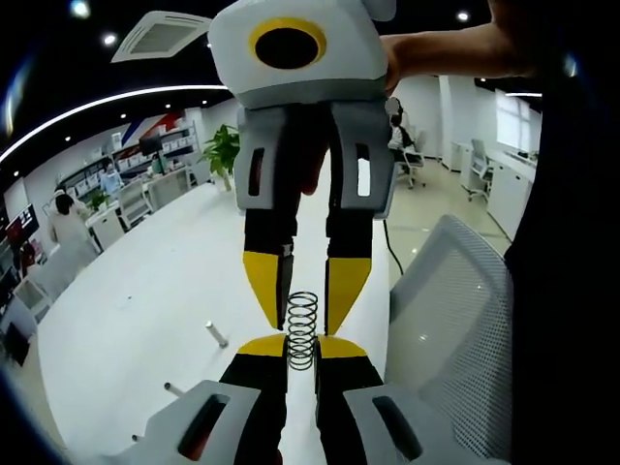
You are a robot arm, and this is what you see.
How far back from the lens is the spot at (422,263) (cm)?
27 cm.
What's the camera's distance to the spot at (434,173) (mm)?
3614 mm.
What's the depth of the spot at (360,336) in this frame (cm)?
27 cm.
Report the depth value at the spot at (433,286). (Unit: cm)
24 cm.
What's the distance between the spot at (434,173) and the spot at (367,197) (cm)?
470 cm.
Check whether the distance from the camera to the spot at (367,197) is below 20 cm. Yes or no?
Yes.
